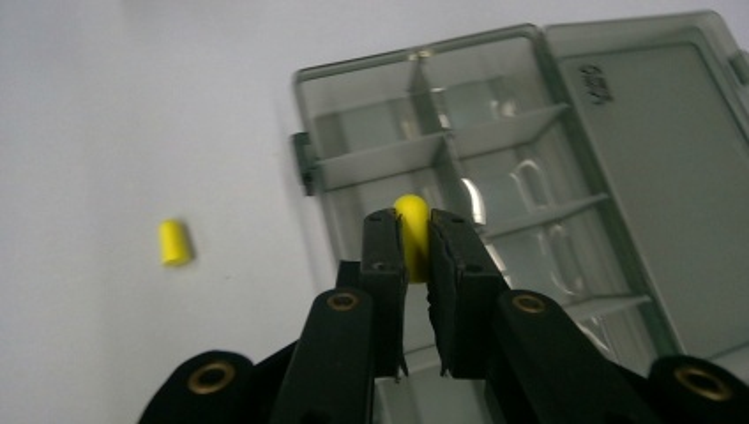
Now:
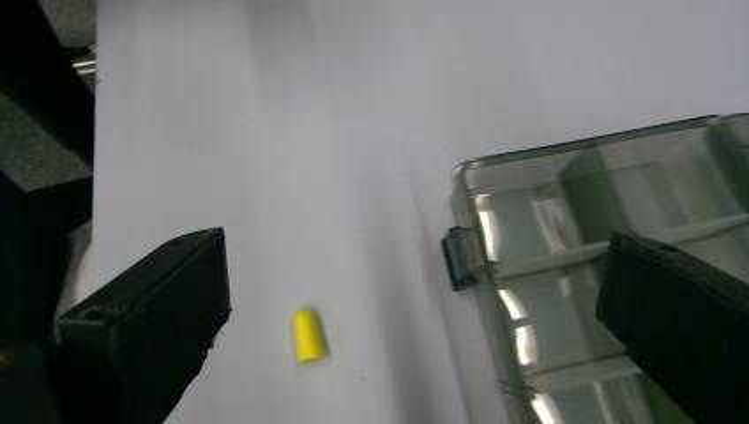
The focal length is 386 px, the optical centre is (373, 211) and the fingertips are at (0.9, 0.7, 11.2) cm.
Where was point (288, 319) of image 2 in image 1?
[155, 229]
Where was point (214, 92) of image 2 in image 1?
[80, 23]
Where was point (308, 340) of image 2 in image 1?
[172, 244]
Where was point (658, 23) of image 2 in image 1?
out of view
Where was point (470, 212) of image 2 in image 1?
[303, 117]
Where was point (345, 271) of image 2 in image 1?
[210, 185]
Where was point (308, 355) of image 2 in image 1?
[172, 257]
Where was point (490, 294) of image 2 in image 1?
[317, 186]
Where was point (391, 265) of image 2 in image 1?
[252, 178]
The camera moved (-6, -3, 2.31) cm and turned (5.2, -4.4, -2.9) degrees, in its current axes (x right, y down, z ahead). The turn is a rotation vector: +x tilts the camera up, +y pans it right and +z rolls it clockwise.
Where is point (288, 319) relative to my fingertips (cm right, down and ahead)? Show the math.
In image 1: (155, 229)
Lens distortion: small
With the camera's turn undone = (155, 229) rotated by (-5.2, 4.4, 2.9) degrees = (190, 253)
Shift in x = 190 − 288 = -98 px
Pixels from centre = 190 − 373 = -183 px
Depth = (focal length × move right − pixels from centre × move ahead) ÷ shift = (386 × (-6) − (-183) × 2.31) ÷ (-98) = (-2316 − (-422.73)) ÷ (-98) = -1893.27 ÷ (-98) = 19.3 cm
Right of the camera = (x − centre x) × depth ÷ focal length = (288 − 373) × 19.3 ÷ 386 = -4.2 cm
Down from the camera = (y − centre y) × depth ÷ focal length = (319 − 211) × 19.3 ÷ 386 = 5.4 cm
Offset = (right, down, depth) − fingertips = (-4.2, 5.4, 19.3) − (0.9, 0.7, 11.2) = (-5.1, 4.7, 8.1) cm
Would the fingertips close on that exact spot? no
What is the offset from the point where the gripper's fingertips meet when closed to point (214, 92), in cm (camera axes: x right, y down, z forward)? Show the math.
In image 1: (80, 23)
Lens distortion: small
With the camera's turn undone = (80, 23) rotated by (-5.2, 4.4, 2.9) degrees = (142, 60)
Shift in x = 142 − 214 = -72 px
Pixels from centre = 142 − 373 = -231 px
Depth = (focal length × move right − pixels from centre × move ahead) ÷ shift = (386 × (-6) − (-231) × 2.31) ÷ (-72) = (-2316 − (-533.61)) ÷ (-72) = -1782.39 ÷ (-72) = 24.8 cm
Right of the camera = (x − centre x) × depth ÷ focal length = (214 − 373) × 24.8 ÷ 386 = -10.2 cm
Down from the camera = (y − centre y) × depth ÷ focal length = (92 − 211) × 24.8 ÷ 386 = -7.6 cm
Offset = (right, down, depth) − fingertips = (-10.2, -7.6, 24.8) − (0.9, 0.7, 11.2) = (-11.1, -8.3, 13.6) cm
Would the fingertips close on that exact spot? no
